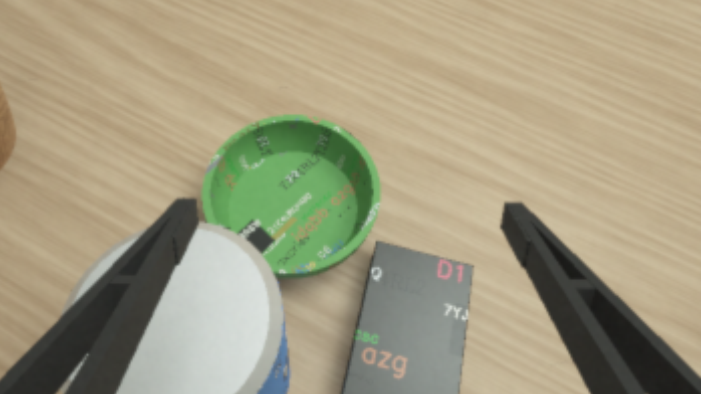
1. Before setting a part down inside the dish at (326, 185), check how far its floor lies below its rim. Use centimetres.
2.5 cm
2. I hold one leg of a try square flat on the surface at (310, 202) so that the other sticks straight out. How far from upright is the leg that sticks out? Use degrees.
0°
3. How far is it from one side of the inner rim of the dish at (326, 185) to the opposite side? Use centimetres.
9.0 cm
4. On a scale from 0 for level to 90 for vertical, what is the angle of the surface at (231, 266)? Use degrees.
0°
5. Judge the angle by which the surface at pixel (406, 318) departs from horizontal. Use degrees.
0°
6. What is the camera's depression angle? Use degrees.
63°
